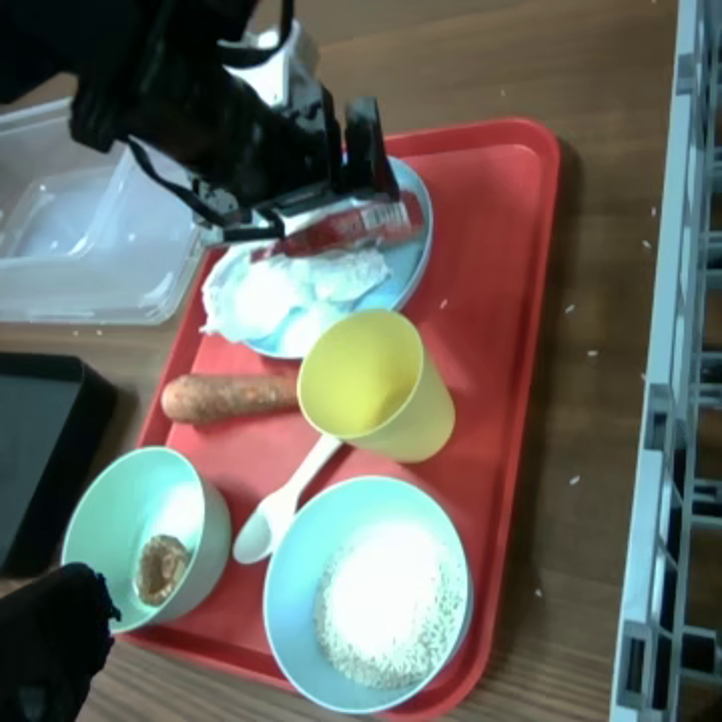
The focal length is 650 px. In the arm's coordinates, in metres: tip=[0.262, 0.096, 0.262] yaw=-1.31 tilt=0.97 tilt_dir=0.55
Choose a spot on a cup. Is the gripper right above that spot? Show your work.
Cup: pixel (374, 398)
Going straight down, the gripper lands at: (620, 672)
Gap right in the picture ≈ -0.123 m
Gap up in the picture ≈ 0.153 m
Picture right, in the arm's axes = (cos(yaw), sin(yaw)) = (cos(-1.31), sin(-1.31)) = (0.258, -0.966)
Picture up, in the arm's axes = (-sin(yaw), cos(yaw)) = (0.966, 0.258)
Move = gap right · picture right + gap up · picture up = -0.123 · (0.258, -0.966) + 0.153 · (0.966, 0.258) = (0.116, 0.158) m
Target = tip + move = (0.262, 0.096) + (0.116, 0.158) = (0.378, 0.254) m
Distance to move = √(0.116² + 0.158²) = 0.196 m
Lined up (within 0.02 m)? 0.196 ≥ 0.02, so no
